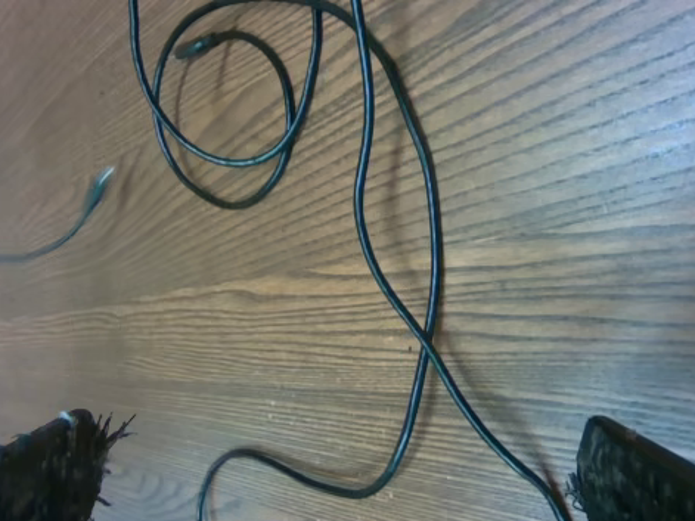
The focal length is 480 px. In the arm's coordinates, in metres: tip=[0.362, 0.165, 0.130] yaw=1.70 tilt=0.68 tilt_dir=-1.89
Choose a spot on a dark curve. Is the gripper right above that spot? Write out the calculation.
Dark curve: at (196, 46)
Spot straight below the gripper: (541, 305)
Gap right in the image ~ -0.232 m
Gap up in the image ~ 0.144 m
Image right, in the arm's axes = (cos(yaw), sin(yaw)) = (cos(1.70), sin(1.70)) = (-0.129, 0.992)
Image up, in the arm's axes = (-sin(yaw), cos(yaw)) = (-0.992, -0.129)
Move = gap right * image right + gap up * image up = -0.232 * (-0.129, 0.992) + 0.144 * (-0.992, -0.129) = (-0.113, -0.249) m
Goal = tip + move = (0.362, 0.165) + (-0.113, -0.249) = (0.249, -0.084) m
Length of the move = sqrt((-0.113)**2 + (-0.249)**2) = 0.273 m
Lined up (within 0.02 m)? 0.273 >= 0.02, so no
